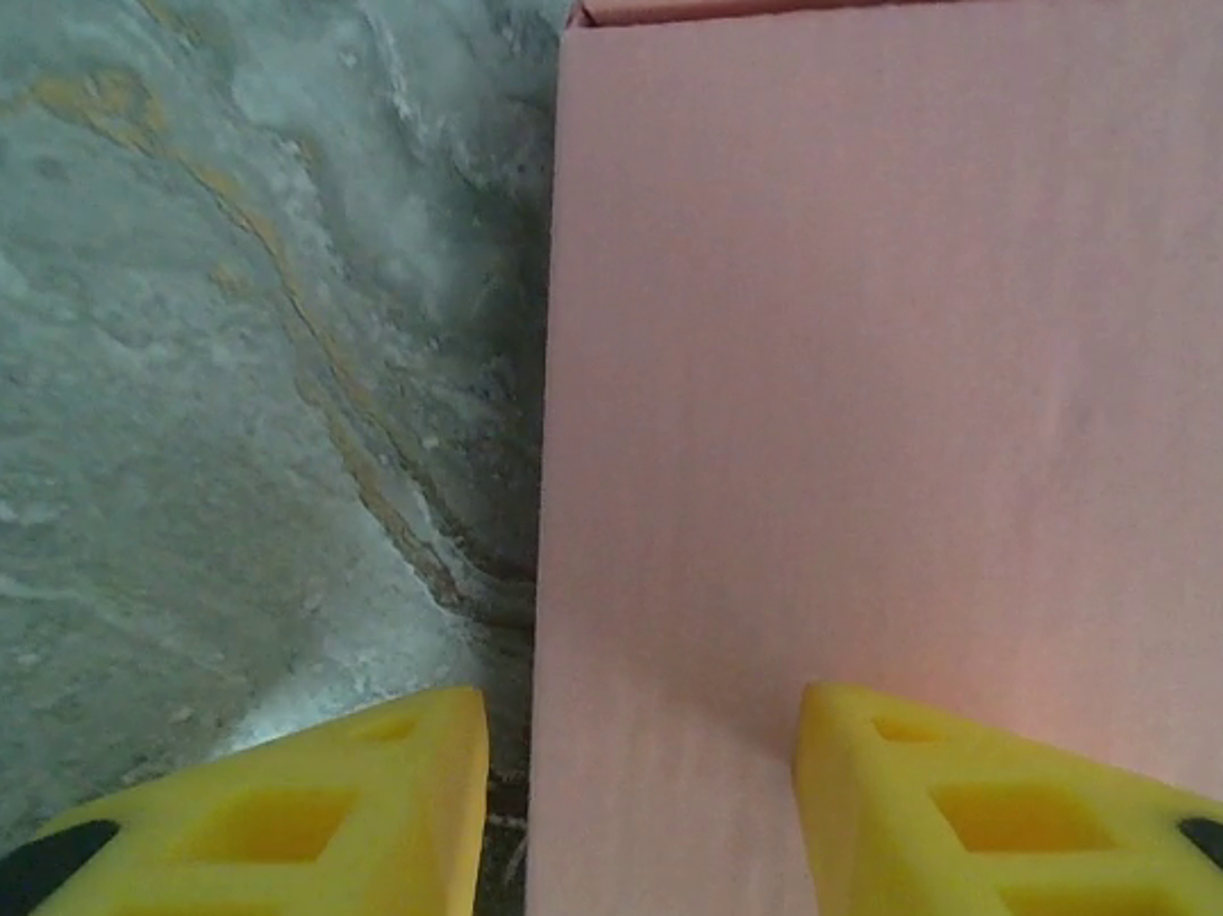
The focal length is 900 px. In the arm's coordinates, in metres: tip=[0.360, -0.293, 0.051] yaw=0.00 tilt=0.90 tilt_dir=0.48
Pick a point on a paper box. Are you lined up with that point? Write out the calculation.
Paper box: pixel (937, 310)
Going straight down, the gripper lands at: (582, 712)
Error right in the image ≈ 0.019 m
Error up in the image ≈ 0.044 m
Image right, in the arm's axes = (cos(yaw), sin(yaw)) = (cos(0.00), sin(0.00)) = (1.000, 0.000)
Image up, in the arm's axes = (-sin(yaw), cos(yaw)) = (0.000, 1.000)
Move = error right · image right + error up · image up = 0.019 · (1.000, 0.000) + 0.044 · (0.000, 1.000) = (0.019, 0.044) m
Target = tip + move = (0.360, -0.293) + (0.019, 0.044) = (0.379, -0.249) m
Distance to move = √(0.019² + 0.044²) = 0.048 m
Lined up (within 0.02 m)? 0.048 ≥ 0.02, so no
